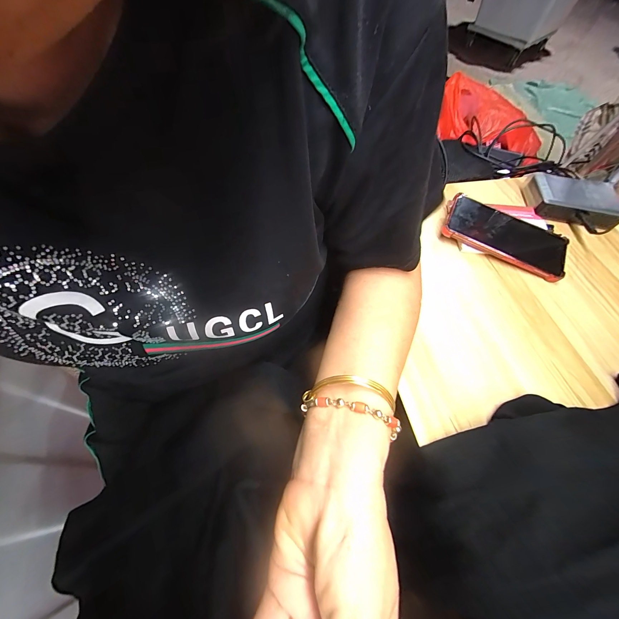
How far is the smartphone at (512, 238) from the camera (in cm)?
38.2
